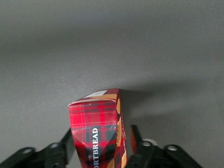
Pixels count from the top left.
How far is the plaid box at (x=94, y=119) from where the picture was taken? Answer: about 11.3 centimetres
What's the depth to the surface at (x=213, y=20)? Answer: about 21.4 centimetres
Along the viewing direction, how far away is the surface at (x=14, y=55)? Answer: about 22.3 centimetres
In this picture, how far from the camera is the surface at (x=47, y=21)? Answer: about 22.2 centimetres
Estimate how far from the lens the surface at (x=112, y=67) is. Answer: about 21.8 centimetres
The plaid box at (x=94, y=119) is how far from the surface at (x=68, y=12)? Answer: about 19.3 centimetres
